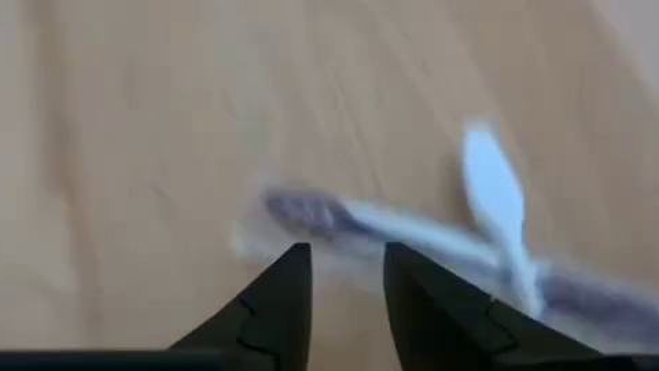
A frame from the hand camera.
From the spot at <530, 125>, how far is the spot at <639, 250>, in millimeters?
About 48 mm.

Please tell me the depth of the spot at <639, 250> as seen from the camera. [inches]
About 5.2 in.

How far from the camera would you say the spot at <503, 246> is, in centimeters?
About 13.1 cm.

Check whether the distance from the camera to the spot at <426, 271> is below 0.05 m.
Nope.

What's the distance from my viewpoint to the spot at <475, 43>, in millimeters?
About 155 mm.

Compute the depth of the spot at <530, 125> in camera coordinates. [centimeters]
About 14.5 cm.

